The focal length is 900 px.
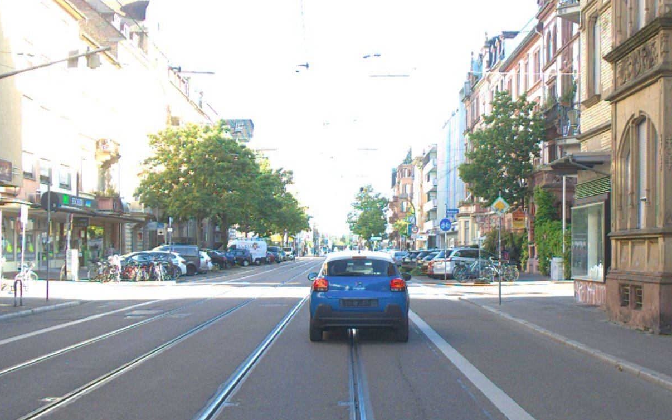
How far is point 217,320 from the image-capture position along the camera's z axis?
20253 millimetres

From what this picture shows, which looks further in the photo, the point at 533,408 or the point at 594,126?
the point at 594,126

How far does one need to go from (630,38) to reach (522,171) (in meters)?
34.3

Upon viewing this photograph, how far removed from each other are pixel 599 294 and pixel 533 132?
30.3m

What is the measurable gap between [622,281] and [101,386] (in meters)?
11.6

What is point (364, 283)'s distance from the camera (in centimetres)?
1457

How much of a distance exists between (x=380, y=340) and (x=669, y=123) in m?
6.49

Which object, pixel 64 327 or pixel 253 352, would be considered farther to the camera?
pixel 64 327

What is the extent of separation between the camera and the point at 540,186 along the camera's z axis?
160 feet

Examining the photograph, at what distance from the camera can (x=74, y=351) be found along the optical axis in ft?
45.6

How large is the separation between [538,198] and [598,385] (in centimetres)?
3888

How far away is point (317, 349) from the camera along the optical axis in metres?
13.9

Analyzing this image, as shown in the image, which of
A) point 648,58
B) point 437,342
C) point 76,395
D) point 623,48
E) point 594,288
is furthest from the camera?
point 594,288

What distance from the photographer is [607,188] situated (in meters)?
23.3

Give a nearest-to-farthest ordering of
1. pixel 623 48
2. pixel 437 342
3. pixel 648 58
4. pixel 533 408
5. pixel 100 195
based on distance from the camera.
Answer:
pixel 533 408 → pixel 437 342 → pixel 648 58 → pixel 623 48 → pixel 100 195

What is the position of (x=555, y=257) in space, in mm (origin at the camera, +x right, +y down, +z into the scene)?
(10806, 2231, 43703)

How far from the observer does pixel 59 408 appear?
29.2 feet

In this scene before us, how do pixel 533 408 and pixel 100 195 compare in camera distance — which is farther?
pixel 100 195

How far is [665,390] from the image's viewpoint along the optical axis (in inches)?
402

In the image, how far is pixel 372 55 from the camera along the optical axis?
2151 cm

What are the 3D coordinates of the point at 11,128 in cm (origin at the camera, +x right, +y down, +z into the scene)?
(-991, -236, 2810)

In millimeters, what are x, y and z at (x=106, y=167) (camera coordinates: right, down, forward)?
(-16330, -2821, 65111)

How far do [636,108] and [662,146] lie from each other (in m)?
1.86
